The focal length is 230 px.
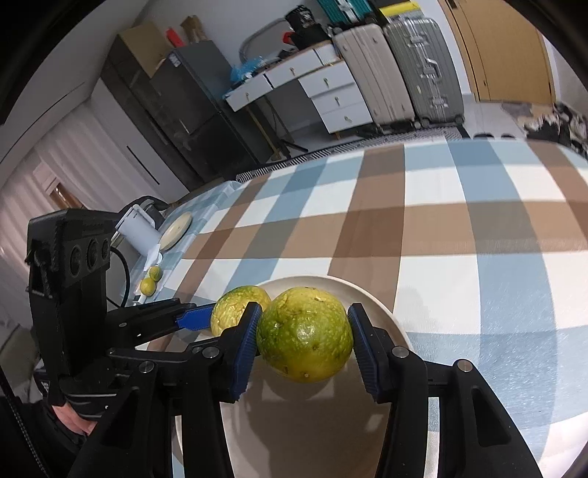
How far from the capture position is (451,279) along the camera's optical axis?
148 mm

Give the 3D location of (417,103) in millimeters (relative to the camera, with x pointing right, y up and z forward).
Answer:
(785, 1048, 1165)

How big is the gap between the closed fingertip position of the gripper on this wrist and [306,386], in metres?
0.063

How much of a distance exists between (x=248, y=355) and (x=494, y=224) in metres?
0.220

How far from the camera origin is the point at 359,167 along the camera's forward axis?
0.309m

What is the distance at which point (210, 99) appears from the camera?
5.352 feet

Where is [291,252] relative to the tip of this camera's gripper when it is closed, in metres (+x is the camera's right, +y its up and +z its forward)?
(-0.016, 0.039, 0.131)

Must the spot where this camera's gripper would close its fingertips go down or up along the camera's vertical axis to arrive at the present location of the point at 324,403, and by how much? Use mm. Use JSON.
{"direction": "down", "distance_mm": 68}

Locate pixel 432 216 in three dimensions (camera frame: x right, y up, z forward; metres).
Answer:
(0.126, 0.037, 0.194)

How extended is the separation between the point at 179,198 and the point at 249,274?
11.922ft

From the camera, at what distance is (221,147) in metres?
2.115

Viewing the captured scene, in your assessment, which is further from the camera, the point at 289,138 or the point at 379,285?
the point at 289,138

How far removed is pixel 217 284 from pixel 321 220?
0.165m

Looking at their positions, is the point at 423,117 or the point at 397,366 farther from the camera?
the point at 423,117

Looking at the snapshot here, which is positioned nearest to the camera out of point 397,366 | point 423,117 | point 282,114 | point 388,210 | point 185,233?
point 397,366

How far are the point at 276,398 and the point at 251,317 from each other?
3.79 inches

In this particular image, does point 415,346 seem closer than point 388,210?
Yes

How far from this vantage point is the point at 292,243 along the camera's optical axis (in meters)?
0.270

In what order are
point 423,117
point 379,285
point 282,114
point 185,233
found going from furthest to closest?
1. point 282,114
2. point 423,117
3. point 185,233
4. point 379,285

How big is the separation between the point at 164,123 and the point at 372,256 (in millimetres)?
3075

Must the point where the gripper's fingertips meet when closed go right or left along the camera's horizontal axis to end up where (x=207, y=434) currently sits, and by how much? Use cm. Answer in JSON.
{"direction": "left", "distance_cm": 2.5}

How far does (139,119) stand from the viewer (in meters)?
2.107

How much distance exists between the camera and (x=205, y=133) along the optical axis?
6.605ft

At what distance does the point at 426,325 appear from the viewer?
13.9cm

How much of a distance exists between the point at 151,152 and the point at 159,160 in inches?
7.71

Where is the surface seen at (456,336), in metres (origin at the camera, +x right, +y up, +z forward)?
(0.104, -0.056, 0.121)

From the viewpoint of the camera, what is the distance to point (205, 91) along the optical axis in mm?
1571
